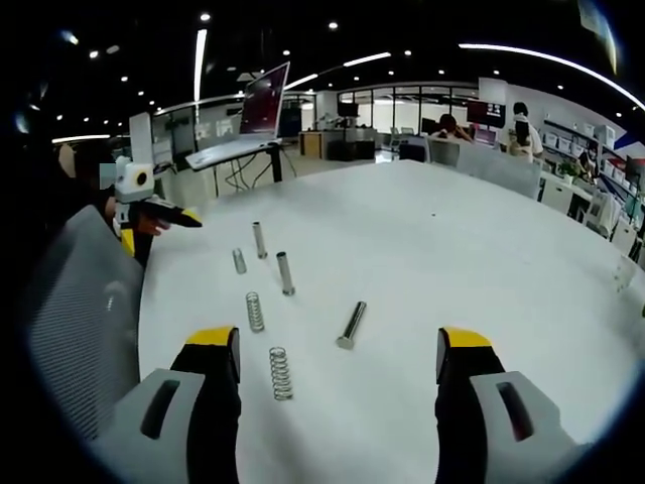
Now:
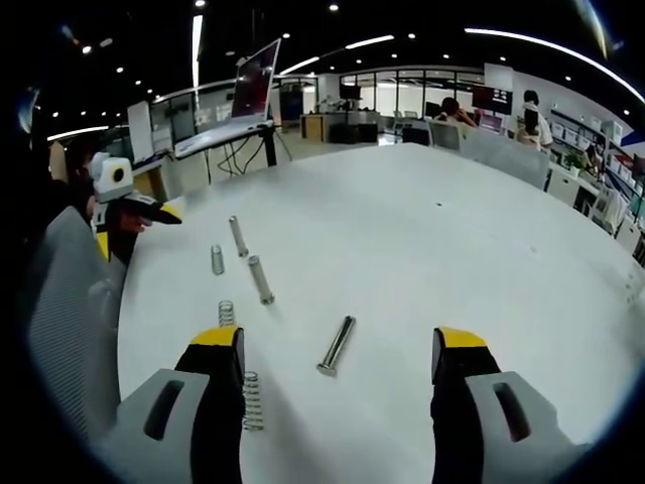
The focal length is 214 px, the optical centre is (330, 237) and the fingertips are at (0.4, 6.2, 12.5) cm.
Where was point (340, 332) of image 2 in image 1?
[354, 314]
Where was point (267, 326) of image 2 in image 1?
[290, 312]
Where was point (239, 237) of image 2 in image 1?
[260, 240]
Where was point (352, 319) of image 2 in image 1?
[363, 303]
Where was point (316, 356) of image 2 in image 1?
[335, 333]
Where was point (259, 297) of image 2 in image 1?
[281, 290]
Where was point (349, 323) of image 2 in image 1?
[361, 306]
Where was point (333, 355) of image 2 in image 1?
[350, 330]
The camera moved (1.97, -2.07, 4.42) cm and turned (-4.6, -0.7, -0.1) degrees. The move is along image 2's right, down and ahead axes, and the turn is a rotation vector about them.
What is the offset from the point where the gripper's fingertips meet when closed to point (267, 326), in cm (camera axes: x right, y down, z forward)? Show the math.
Same point in image 1: (290, 312)
Lens distortion: too large to triangulate
Depth ≈ 19.0 cm
Right of the camera ≈ -6.2 cm
Down from the camera ≈ 8.6 cm
Offset = (right, down, depth) - fingertips = (-6.2, 8.6, 19.0) - (0.4, 6.2, 12.5) = (-6.6, 2.4, 6.5) cm
Between the fingers? no
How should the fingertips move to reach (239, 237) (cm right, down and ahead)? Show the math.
Same point in image 1: (260, 240)
Lens distortion: too large to triangulate
Depth ≈ 26.4 cm
Right of the camera ≈ -12.0 cm
Down from the camera ≈ 0.0 cm
Offset = (right, down, depth) - fingertips = (-12.0, 0.0, 26.4) - (0.4, 6.2, 12.5) = (-12.4, -6.2, 13.9) cm
Between the fingers? no
